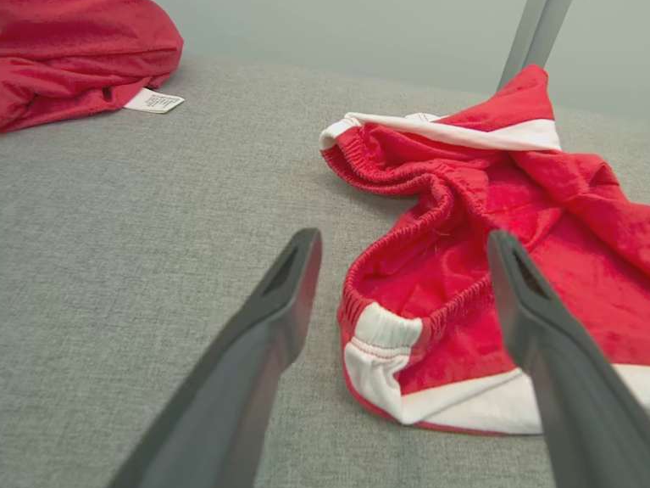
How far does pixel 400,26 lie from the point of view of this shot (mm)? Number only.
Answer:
636
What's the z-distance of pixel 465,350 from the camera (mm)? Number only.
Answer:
170
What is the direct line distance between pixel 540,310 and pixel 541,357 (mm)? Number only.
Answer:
9
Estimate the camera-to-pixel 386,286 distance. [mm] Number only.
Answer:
195
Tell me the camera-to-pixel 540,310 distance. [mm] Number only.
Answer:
75
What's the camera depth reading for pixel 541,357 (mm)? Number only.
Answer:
71
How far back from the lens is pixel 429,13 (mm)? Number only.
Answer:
617
